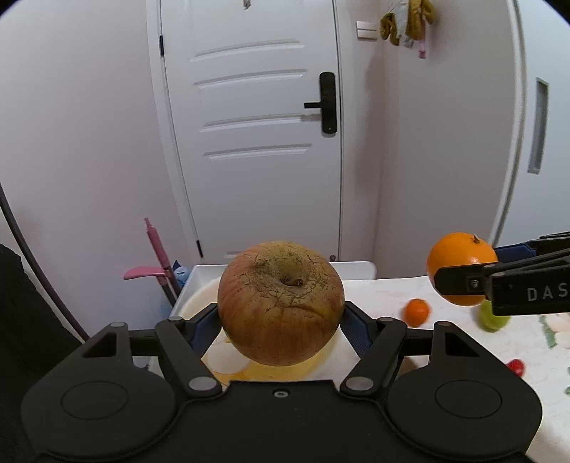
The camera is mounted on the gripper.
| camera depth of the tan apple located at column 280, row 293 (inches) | 4.7 |
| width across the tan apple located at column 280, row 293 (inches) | 2.5 |
